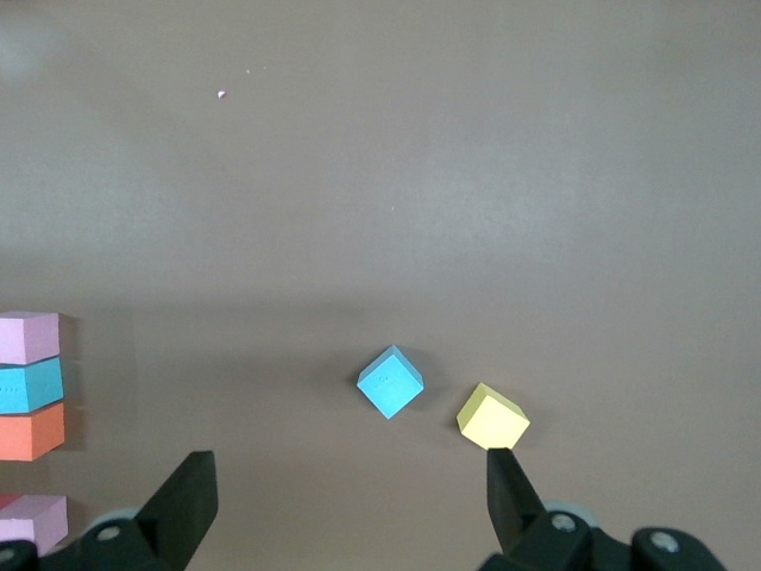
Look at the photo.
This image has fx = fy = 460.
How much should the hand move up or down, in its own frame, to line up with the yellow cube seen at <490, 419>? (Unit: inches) 5.9 in down
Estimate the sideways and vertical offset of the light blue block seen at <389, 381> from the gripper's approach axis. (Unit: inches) 0.9 in to the right and 4.1 in down
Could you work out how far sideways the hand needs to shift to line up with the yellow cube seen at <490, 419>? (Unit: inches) 5.8 in to the right
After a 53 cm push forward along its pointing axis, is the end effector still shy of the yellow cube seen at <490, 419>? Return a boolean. false
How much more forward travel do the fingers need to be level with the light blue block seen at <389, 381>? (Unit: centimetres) 39.7 cm
